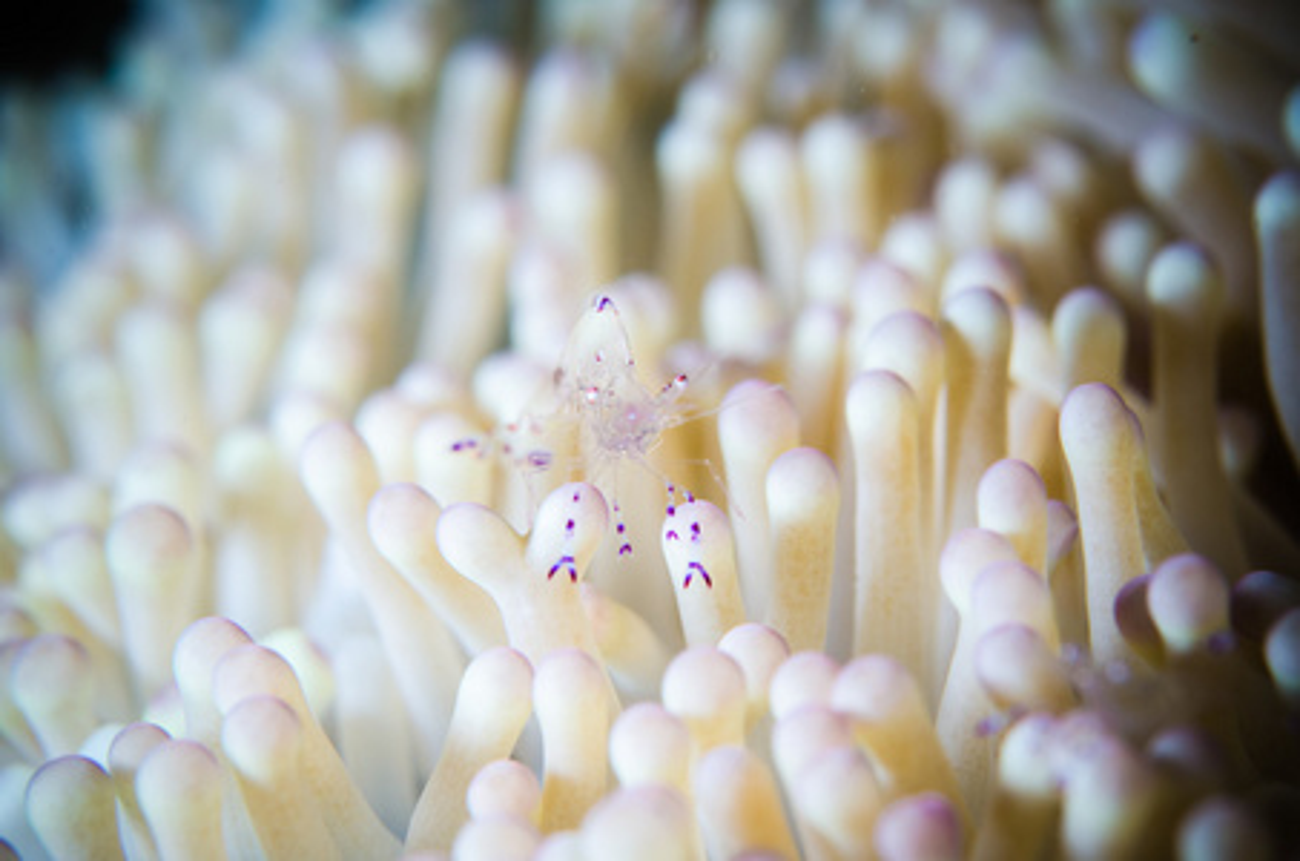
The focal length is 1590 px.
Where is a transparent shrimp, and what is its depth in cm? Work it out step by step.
Location: (595, 414)
Endpoints: (563, 477), (618, 311)
Apparent size = sqrt((618 - 563)**2 + (477 - 311)**2) = 175 px
Real size ~ 1.5 cm
Distance = focal length * real size / apparent size = 1590 * 1.5 / 175 = 13.6 cm
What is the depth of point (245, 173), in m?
0.18
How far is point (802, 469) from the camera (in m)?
0.12
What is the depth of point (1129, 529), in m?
0.12
